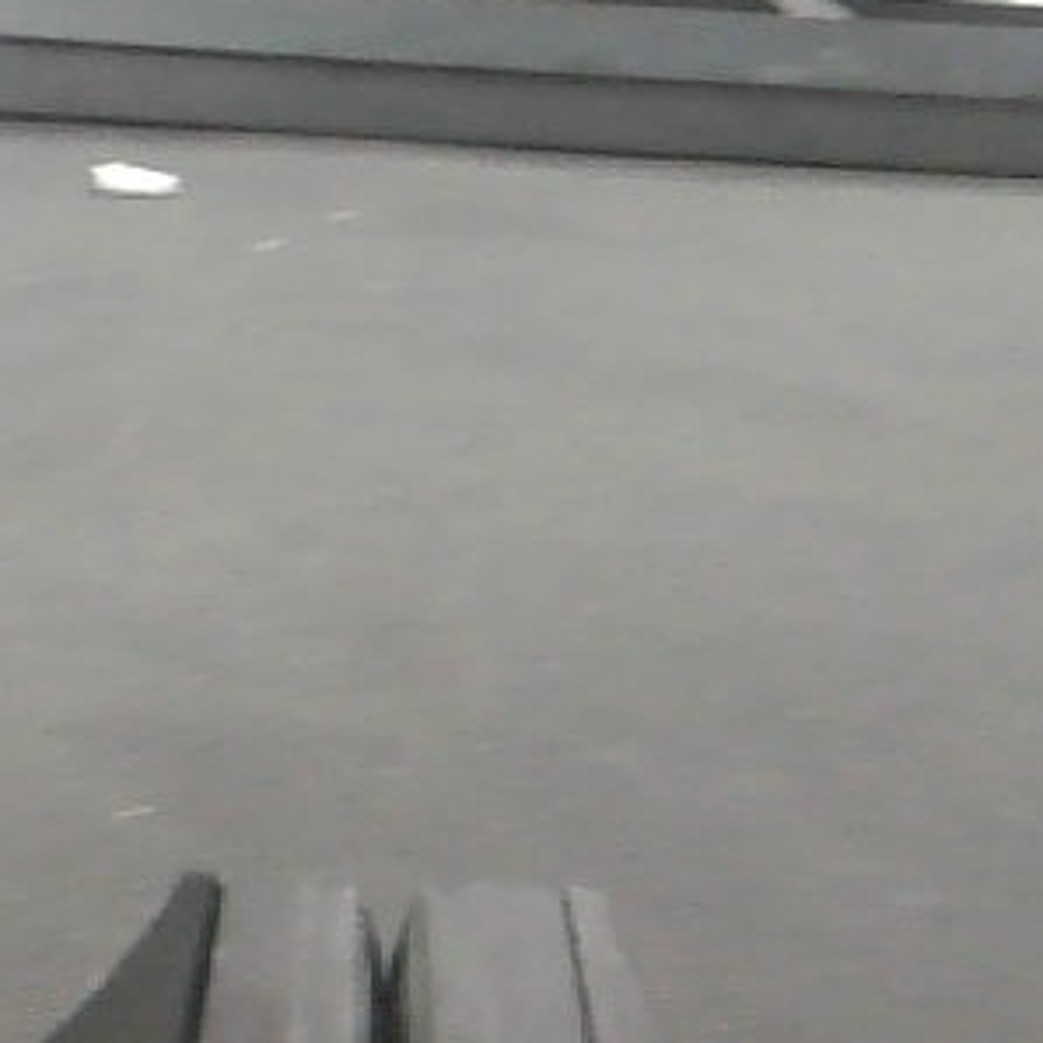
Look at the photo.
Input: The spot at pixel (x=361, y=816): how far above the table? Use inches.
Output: 0.0
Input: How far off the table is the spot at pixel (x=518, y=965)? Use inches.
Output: 5.4
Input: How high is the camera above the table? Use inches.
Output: 8.1
